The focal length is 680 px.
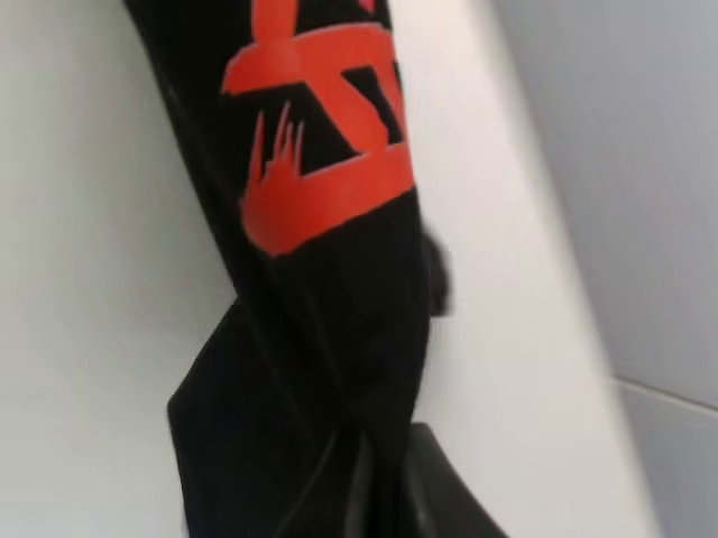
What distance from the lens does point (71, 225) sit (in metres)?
0.316

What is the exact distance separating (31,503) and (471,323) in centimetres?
26.4

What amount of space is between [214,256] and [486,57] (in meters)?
0.208

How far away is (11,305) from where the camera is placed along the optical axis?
1.010 feet

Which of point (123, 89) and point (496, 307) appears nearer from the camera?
point (123, 89)

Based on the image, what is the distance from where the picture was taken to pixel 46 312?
31.5cm

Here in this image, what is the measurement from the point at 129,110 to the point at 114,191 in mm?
39

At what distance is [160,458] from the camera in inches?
13.84

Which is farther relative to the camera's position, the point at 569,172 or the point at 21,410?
the point at 569,172

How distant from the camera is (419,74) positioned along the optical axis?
1.309 feet

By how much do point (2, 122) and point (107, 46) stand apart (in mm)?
57

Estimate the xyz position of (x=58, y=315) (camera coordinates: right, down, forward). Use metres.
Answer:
(-0.139, 0.020, 0.318)

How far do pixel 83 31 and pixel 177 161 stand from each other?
70mm

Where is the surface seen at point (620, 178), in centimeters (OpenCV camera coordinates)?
(17.6, -6.3, 46.7)

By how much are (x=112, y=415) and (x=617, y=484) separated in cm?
38.0

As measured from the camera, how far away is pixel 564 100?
469 mm

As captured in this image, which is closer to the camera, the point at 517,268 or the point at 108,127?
the point at 108,127

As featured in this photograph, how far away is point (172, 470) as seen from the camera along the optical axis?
356mm

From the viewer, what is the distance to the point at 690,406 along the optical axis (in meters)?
0.521

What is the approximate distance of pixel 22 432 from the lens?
1.043ft

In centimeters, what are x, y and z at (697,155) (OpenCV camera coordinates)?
(20.4, -7.1, 41.9)
